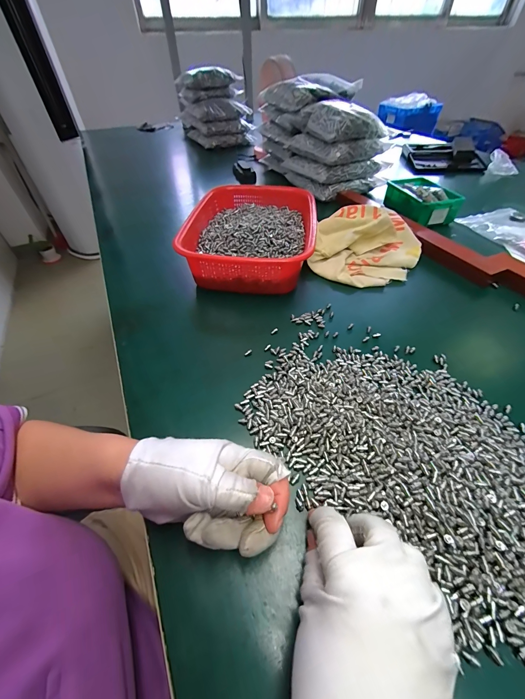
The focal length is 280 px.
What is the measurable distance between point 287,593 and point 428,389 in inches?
9.45

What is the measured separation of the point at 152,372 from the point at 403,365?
303mm

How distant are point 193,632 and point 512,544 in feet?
0.774

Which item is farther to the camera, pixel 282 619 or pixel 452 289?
pixel 452 289

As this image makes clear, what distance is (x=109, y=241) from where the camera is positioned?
53.6 cm

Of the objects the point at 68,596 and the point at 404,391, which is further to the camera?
the point at 404,391

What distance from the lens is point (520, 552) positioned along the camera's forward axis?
20.3cm

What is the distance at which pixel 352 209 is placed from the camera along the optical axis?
48.7 cm

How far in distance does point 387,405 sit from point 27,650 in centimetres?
31.6

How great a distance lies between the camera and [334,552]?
16.7 cm

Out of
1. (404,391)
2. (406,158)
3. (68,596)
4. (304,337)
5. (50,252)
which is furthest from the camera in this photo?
(50,252)

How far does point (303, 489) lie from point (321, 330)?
211 mm

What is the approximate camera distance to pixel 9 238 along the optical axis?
1787 mm

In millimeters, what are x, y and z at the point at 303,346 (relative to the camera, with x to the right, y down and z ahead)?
(53, -4, 359)

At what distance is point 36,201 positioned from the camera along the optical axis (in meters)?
1.710

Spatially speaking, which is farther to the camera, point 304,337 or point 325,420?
point 304,337

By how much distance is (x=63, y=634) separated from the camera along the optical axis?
0.571 feet

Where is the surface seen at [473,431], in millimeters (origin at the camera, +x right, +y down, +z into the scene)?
(207, 81, 272)

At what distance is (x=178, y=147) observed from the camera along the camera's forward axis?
1.156 metres

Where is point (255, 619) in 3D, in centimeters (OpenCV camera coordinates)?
(-0.5, 18.4, 18.9)

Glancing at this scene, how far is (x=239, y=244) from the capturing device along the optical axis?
1.432 feet

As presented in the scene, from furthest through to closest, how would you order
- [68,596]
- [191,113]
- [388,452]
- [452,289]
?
1. [191,113]
2. [452,289]
3. [388,452]
4. [68,596]

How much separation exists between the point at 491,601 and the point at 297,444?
167 millimetres
